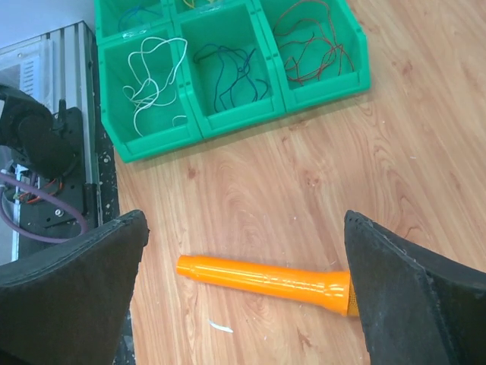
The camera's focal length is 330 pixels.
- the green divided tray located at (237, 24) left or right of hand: left
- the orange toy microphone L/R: right
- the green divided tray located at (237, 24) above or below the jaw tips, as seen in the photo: above
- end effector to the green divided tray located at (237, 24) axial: 16.7 inches
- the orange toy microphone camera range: 13.7 inches
